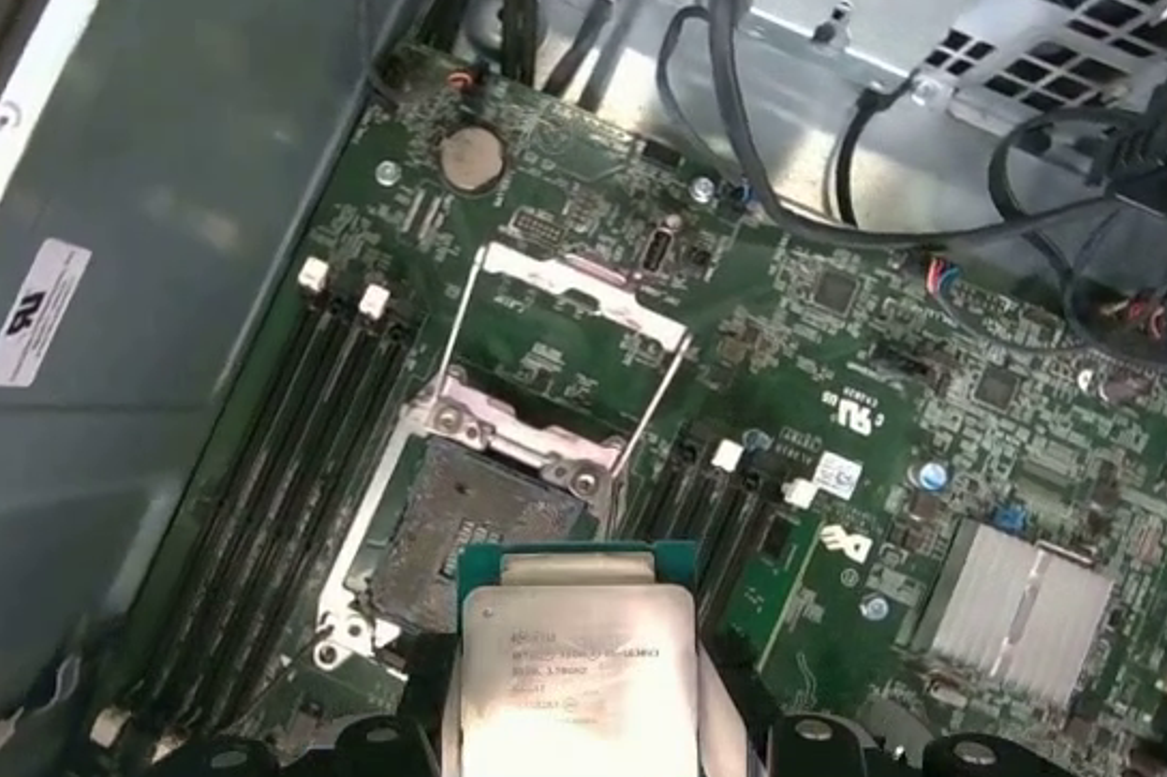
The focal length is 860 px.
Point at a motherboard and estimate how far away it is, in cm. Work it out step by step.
Pixel: (541, 329)
Opposite edges: (243, 367), (1161, 745)
Apparent span = sqrt((1161 - 243)^2 + (745 - 367)^2) = 993 px
Real span ≈ 30.7 cm
Distance = focal length * real span / apparent span = 860 * 30.7 / 993 = 26.6 cm
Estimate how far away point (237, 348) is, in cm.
26.5
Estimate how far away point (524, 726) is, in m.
0.153
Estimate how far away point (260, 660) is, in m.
0.263
